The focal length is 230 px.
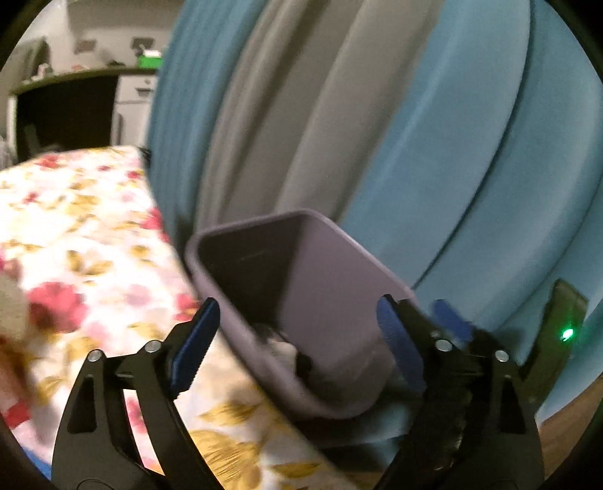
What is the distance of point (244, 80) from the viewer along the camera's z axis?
0.315m

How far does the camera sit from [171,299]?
7.84 inches

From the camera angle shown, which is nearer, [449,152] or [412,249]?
[449,152]

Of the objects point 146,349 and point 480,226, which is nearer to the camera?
point 146,349

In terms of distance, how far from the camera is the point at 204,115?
391 mm

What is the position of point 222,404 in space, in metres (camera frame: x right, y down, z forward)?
(-0.062, 0.134, 0.145)

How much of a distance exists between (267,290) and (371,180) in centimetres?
26.9

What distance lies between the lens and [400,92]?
25.6cm

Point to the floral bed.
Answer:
(75, 241)

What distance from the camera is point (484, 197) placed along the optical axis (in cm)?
21.4

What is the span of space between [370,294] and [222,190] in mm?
321

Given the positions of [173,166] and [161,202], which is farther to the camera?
[161,202]

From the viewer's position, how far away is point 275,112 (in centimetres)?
33.3

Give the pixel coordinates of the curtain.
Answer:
[433, 132]

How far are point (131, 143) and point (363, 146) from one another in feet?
4.077

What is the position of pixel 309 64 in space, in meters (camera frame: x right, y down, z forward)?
(0.016, -0.273, 0.281)

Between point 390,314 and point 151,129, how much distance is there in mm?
1224

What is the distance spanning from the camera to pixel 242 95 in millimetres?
322

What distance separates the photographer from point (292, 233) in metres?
0.364
